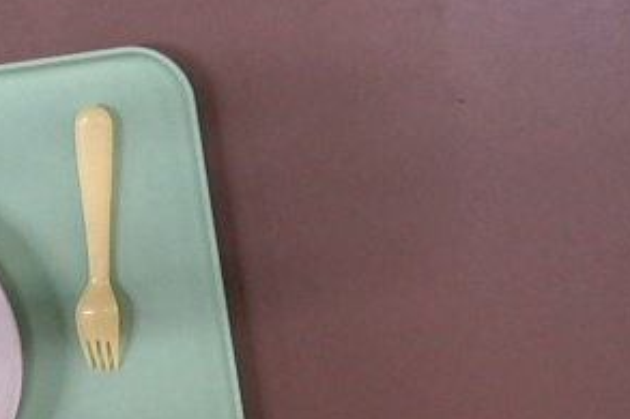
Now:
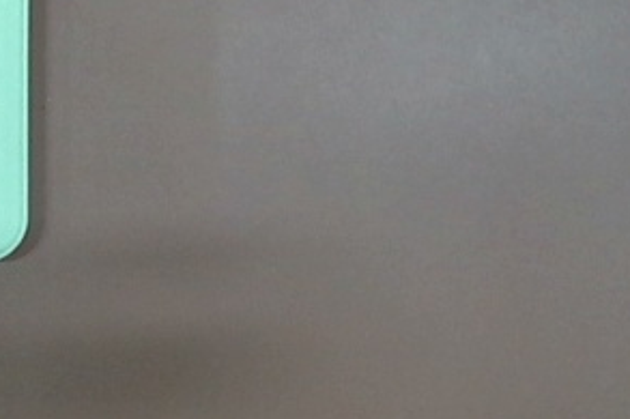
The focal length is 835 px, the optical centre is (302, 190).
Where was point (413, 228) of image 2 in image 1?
out of view
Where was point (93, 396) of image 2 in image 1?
out of view
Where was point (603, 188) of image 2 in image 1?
out of view
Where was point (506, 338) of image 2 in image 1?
out of view
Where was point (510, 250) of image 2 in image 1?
out of view
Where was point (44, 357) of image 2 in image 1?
out of view
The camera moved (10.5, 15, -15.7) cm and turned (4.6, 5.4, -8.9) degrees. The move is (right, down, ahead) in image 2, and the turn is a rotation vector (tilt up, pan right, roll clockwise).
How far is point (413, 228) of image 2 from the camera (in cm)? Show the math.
Match in image 1: out of view, so can't triangulate
Estimated depth ≈ 63.6 cm
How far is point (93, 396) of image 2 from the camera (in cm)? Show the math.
Match in image 1: out of view, so can't triangulate
Estimated depth ≈ 65.0 cm
